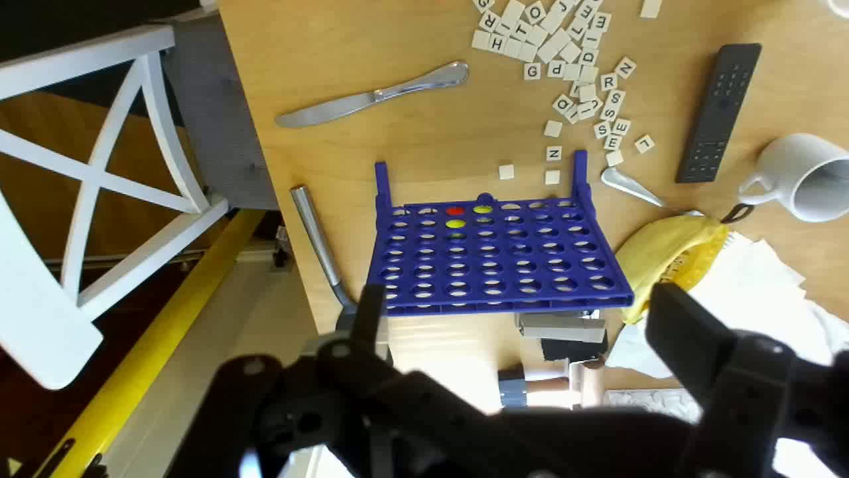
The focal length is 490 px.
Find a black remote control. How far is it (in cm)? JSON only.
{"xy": [719, 113], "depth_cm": 58.6}
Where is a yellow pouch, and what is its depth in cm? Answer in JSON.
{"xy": [653, 255], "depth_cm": 68.6}
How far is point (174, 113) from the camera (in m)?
0.93
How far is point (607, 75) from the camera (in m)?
0.59
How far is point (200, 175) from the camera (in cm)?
99.8
